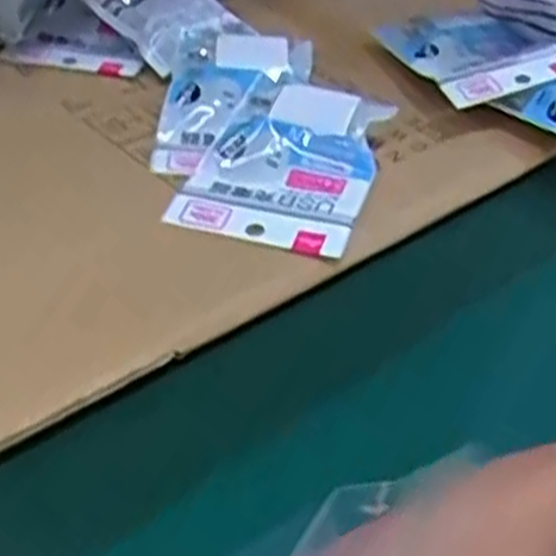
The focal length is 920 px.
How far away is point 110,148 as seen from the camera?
21.58 inches

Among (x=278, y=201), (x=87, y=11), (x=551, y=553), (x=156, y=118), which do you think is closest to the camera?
(x=551, y=553)

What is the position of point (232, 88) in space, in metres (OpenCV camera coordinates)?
(-0.028, -0.115, 0.564)

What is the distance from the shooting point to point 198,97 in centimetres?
56.4

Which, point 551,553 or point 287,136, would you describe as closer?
point 551,553

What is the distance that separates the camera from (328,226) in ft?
1.56

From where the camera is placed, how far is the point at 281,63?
580 mm

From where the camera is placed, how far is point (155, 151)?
1.765 ft

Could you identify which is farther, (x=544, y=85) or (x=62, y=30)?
(x=62, y=30)

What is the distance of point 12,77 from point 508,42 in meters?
0.34

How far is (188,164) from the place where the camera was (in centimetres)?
52.7

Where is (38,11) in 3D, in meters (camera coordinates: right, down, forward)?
(-0.170, -0.189, 0.656)

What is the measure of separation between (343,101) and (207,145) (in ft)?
0.27

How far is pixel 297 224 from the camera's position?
1.570ft

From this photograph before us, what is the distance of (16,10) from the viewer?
643mm

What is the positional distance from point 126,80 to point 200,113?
0.08 metres

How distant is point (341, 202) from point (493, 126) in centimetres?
14.1

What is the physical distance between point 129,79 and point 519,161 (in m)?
0.26

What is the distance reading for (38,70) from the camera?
612mm

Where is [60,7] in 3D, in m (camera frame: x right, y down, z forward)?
(-0.156, -0.194, 0.663)

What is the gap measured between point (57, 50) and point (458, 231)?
301 millimetres

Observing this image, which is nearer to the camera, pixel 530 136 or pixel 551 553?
pixel 551 553

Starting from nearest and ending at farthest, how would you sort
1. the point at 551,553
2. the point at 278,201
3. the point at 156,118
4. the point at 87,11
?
1. the point at 551,553
2. the point at 278,201
3. the point at 156,118
4. the point at 87,11
